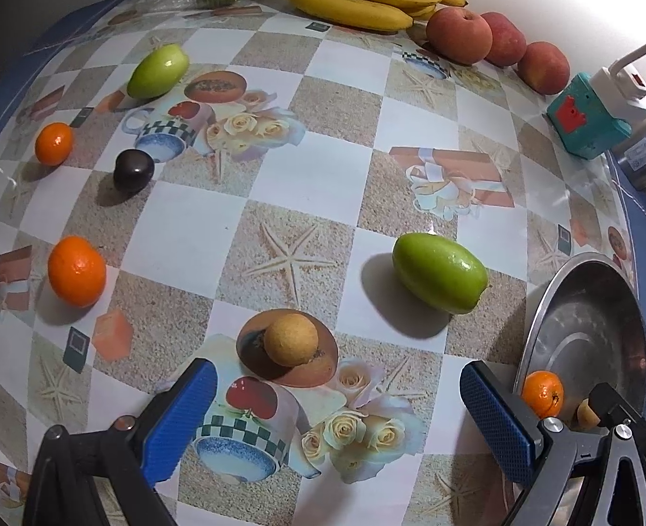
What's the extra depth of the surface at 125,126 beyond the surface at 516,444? 4.7 inches.
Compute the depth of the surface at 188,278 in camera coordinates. 6.0 inches.
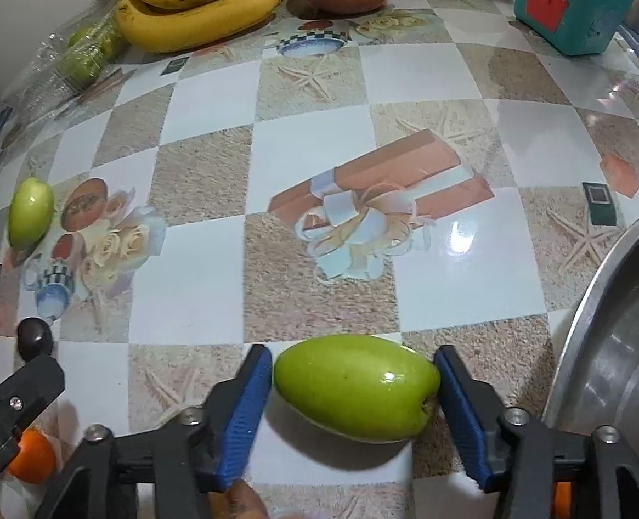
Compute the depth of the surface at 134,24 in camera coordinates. 8.5 inches.
